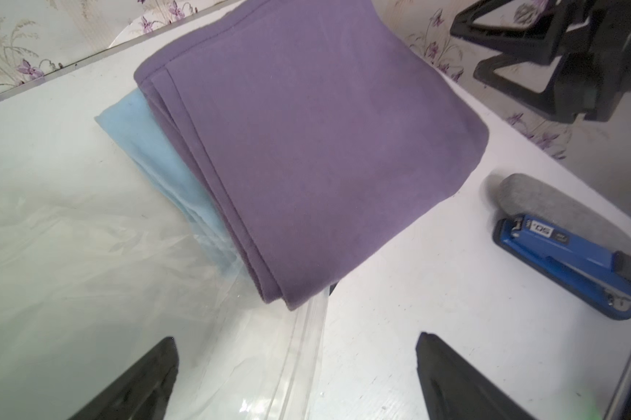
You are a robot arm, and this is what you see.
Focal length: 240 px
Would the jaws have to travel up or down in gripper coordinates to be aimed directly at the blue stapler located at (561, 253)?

Down

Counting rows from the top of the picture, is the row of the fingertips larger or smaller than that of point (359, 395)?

Smaller

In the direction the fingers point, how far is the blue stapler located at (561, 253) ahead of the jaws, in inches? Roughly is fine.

Approximately 6 inches

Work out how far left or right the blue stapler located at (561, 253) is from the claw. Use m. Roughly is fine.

Right: 0.28 meters

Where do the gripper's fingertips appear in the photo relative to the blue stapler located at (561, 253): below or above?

Below

